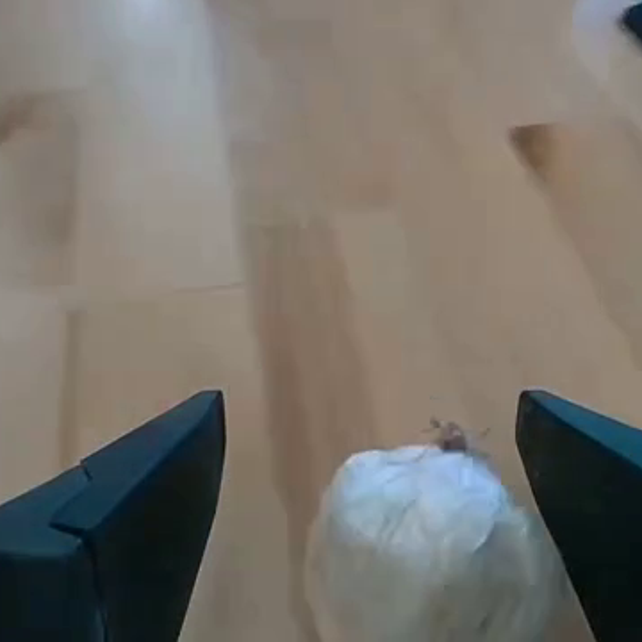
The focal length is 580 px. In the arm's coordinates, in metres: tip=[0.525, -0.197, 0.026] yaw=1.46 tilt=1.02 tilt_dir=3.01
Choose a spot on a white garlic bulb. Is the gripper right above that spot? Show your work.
White garlic bulb: at (423, 553)
Where the gripper would land: (363, 472)
Offset right in the picture: about 0.004 m
Offset up in the picture: about -0.028 m
Picture right, in the arm's axes = (cos(yaw), sin(yaw)) = (cos(1.46), sin(1.46)) = (0.111, 0.994)
Picture up, in the arm's axes = (-sin(yaw), cos(yaw)) = (-0.994, 0.111)
Move = offset right * picture right + offset up * picture up = 0.004 * (0.111, 0.994) + (-0.028) * (-0.994, 0.111) = (0.028, 0.001) m
Goal = tip + move = (0.525, -0.197) + (0.028, 0.001) = (0.553, -0.196) m
Length of the move = sqrt(0.028^2 + 0.001^2) = 0.028 m
Lined up (within 0.02 m)? 0.028 >= 0.02, so no
